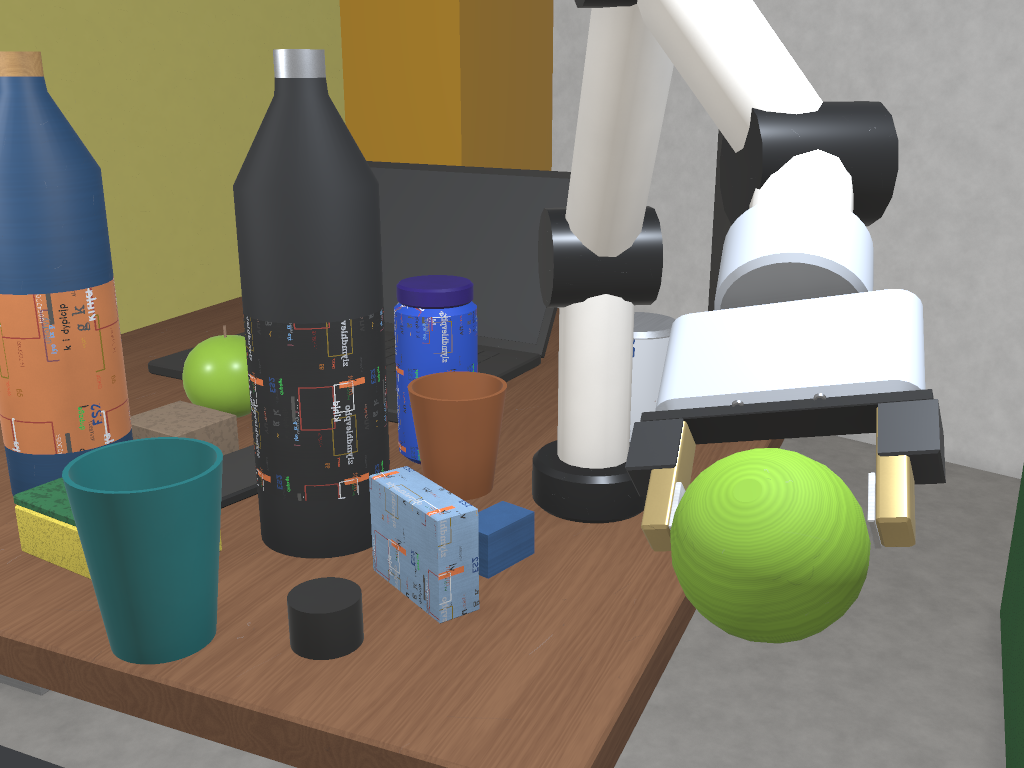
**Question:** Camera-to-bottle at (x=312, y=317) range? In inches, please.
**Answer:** 23.9 inches.

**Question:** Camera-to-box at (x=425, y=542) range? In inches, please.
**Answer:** 22.6 inches.

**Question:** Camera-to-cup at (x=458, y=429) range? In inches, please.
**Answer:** 28.2 inches.

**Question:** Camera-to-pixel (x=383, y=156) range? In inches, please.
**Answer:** 105.5 inches.

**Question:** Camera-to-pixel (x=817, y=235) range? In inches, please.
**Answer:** 17.9 inches.

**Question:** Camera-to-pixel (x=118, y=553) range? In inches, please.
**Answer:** 20.1 inches.

